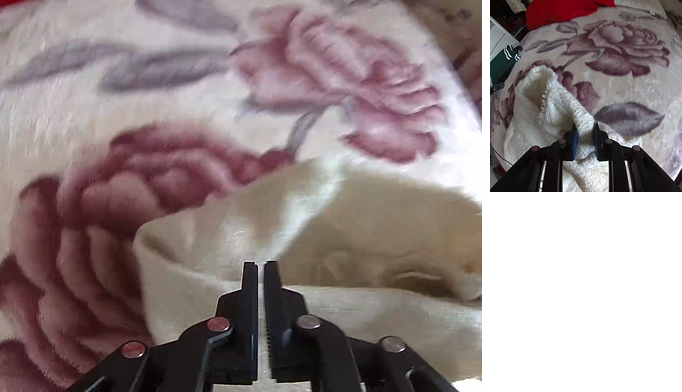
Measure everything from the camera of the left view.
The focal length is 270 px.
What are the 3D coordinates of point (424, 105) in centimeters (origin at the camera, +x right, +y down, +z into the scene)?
(37.0, -18.5, 44.1)

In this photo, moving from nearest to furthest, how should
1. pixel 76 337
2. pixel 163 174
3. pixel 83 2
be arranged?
pixel 76 337 < pixel 163 174 < pixel 83 2

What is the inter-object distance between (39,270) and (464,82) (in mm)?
1858

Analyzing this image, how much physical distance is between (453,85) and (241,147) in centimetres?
69.3

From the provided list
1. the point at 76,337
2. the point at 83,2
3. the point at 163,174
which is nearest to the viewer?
the point at 76,337

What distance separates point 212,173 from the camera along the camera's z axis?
29.1 cm

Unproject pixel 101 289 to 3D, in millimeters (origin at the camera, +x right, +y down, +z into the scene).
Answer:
(-128, 84, 215)

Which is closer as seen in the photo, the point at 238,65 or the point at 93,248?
the point at 93,248

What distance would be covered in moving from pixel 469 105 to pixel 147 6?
2.709 ft

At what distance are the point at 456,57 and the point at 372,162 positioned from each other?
1.44 metres

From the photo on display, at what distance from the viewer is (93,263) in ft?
0.73

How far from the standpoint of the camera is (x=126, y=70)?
0.33m

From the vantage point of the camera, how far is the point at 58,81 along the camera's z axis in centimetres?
30.0

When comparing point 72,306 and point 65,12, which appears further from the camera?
point 65,12

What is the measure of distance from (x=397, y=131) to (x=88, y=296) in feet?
1.55

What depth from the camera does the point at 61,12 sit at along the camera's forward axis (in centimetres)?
36.8

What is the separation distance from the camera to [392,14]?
0.64 meters

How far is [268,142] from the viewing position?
0.33 meters

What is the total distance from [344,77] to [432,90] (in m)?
0.28

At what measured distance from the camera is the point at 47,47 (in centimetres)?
32.1

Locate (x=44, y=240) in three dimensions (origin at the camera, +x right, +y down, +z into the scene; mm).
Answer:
(-199, 44, 222)

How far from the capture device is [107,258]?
0.749 feet

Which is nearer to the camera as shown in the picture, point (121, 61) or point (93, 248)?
point (93, 248)
